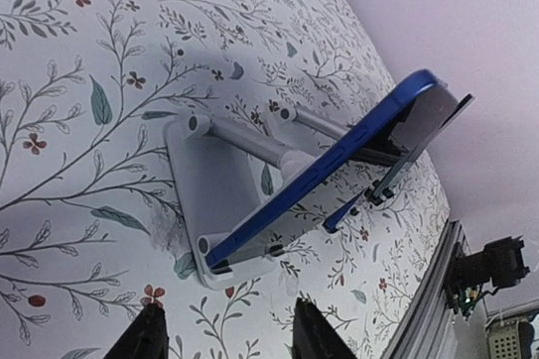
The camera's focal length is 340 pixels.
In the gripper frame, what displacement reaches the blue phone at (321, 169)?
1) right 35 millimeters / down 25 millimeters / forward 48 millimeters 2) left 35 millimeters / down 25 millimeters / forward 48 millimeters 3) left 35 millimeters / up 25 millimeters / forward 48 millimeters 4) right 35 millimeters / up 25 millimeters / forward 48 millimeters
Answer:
4)
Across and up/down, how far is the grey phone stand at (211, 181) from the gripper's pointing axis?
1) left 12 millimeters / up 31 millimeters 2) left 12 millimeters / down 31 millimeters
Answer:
2)
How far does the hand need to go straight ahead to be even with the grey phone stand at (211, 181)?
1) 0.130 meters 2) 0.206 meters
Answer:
1)
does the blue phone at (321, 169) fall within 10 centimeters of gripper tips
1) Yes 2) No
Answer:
1)
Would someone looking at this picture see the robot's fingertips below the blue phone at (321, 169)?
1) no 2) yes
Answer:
2)
